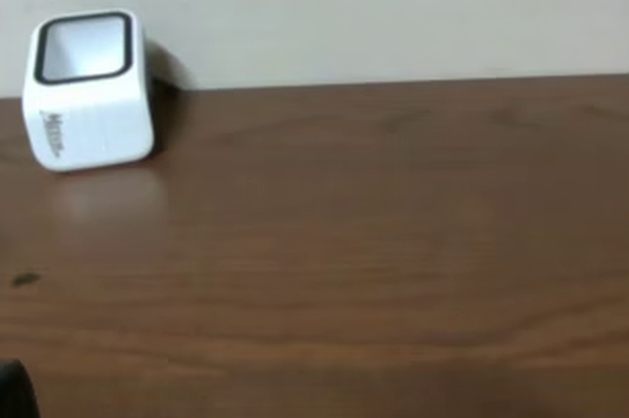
What does the small white box @ 89,80 measure across? Reply in plain English. -> The width of the small white box @ 89,80 is 8.6 cm.
